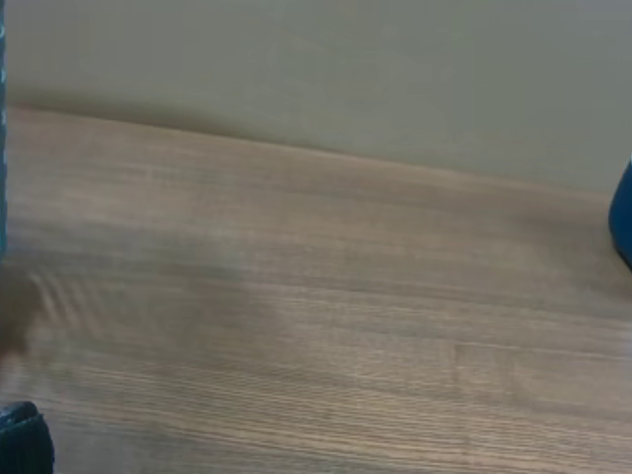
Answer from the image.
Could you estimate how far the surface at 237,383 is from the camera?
333mm or so.
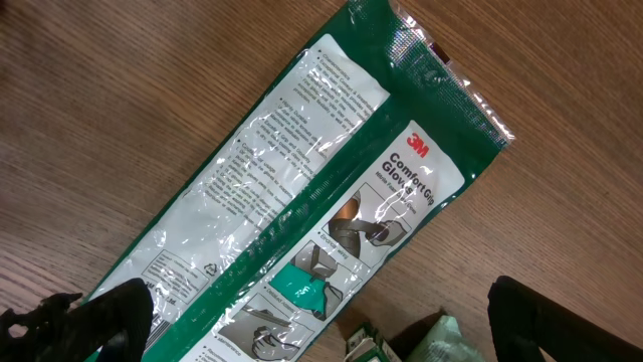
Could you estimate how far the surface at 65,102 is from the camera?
181mm or so.
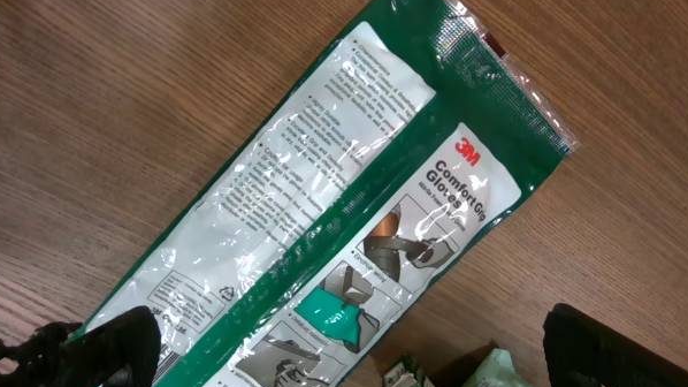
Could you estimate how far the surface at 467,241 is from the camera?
211mm or so.
